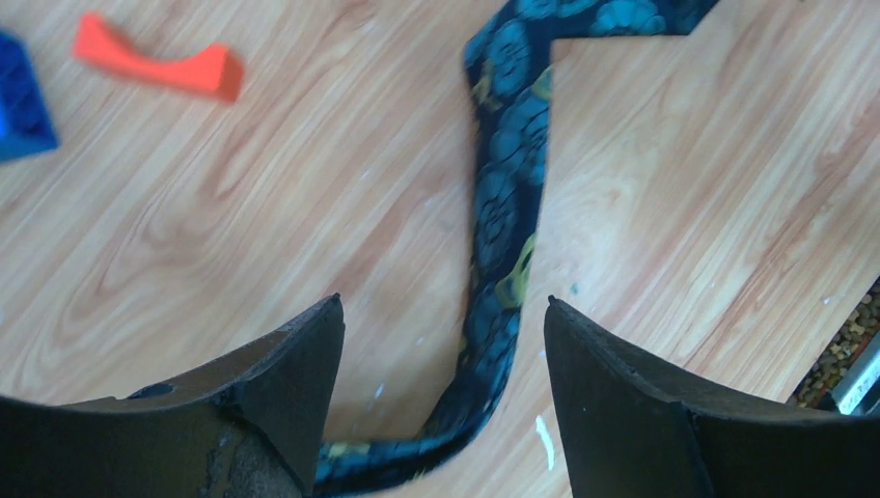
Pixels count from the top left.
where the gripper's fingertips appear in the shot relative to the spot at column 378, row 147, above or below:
Below.
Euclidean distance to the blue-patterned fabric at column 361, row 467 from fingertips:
6 inches.
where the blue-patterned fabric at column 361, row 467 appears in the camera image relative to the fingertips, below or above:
Below.
